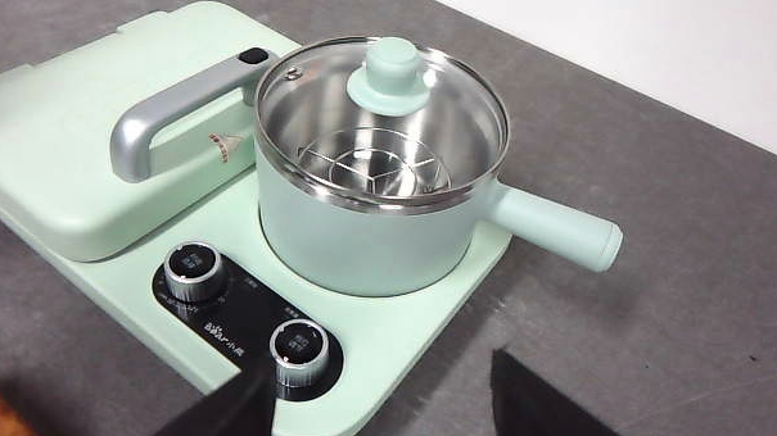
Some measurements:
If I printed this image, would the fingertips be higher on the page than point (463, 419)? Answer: Yes.
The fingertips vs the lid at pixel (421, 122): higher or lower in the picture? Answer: Lower.
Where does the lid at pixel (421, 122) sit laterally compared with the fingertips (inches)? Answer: 1.1 in to the right.
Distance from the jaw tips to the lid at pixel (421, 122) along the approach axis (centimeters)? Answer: 29.8 cm.
